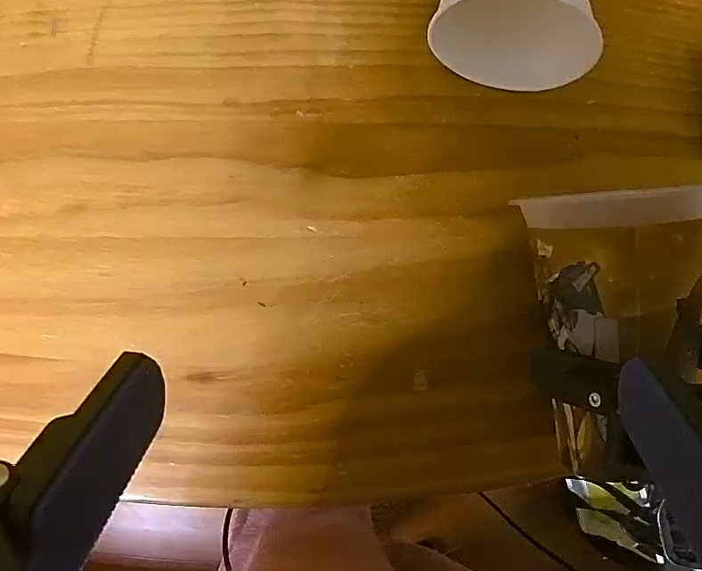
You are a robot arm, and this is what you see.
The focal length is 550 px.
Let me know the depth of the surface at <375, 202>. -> Approximately 23.1 cm
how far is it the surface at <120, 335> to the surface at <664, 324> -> Approximately 21.0 cm
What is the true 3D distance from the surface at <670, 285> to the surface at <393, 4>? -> Approximately 17.7 cm
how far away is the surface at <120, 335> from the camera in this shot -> Approximately 21.4 cm
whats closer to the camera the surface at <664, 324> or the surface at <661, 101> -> The surface at <664, 324>
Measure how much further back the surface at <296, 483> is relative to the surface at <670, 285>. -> Approximately 5.4 cm
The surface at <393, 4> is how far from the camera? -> Approximately 23.5 cm
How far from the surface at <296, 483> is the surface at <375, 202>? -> Approximately 12.5 cm
